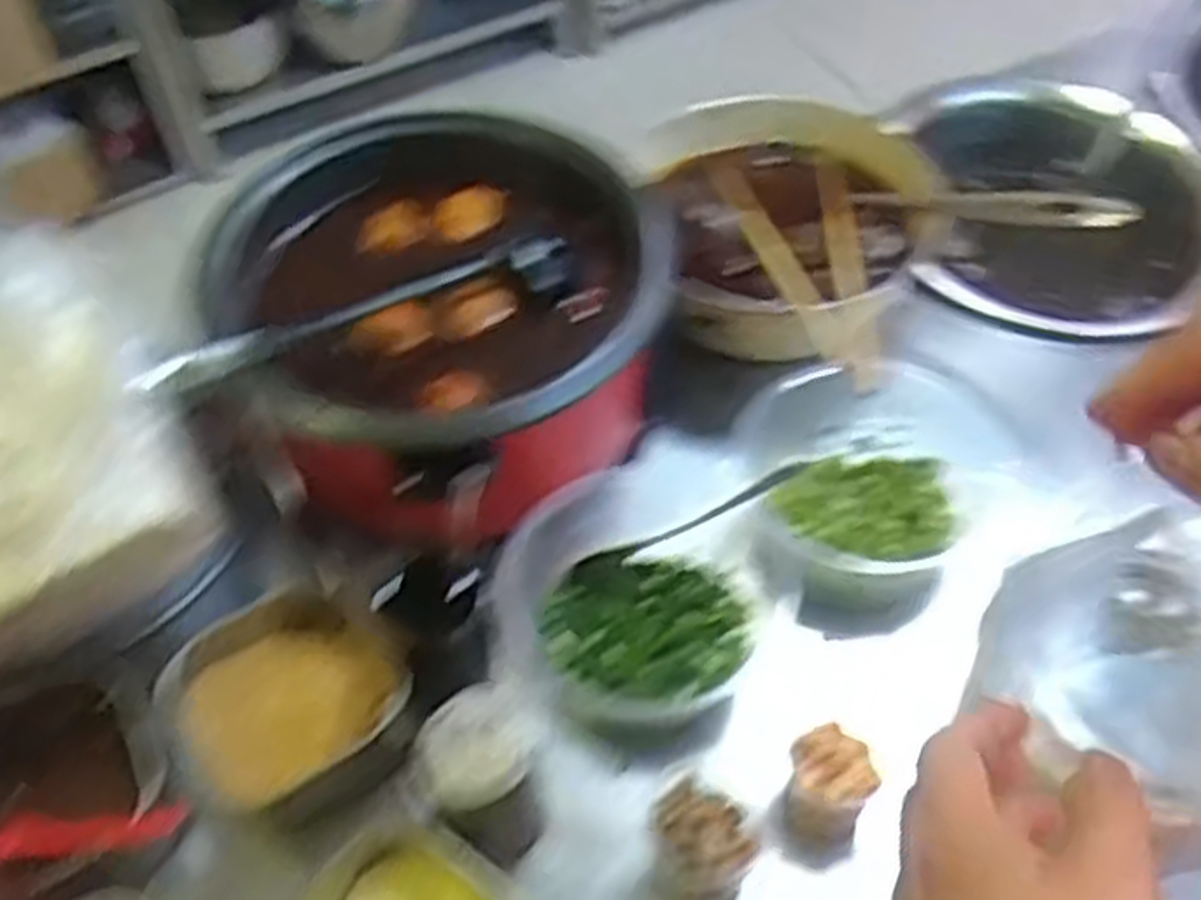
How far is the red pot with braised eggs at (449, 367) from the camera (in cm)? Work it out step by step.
Edge pixels: (198, 297), (675, 297)
Physical size ~ 27.6 cm
Size in the image = 675 - 198 = 477 px
Focal length ~ 1180 px
Distance = focal length * physical size / size in the image = 1180 * 27.6 / 477 = 68.3 cm
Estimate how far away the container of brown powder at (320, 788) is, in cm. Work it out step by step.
Edge pixels: (182, 783), (406, 665)
Physical size ~ 13.0 cm
Size in the image = sqrt((406 - 182)**2 + (783 - 665)**2) = 253 px
Distance = focal length * physical size / size in the image = 1180 * 13.0 / 253 = 60.6 cm
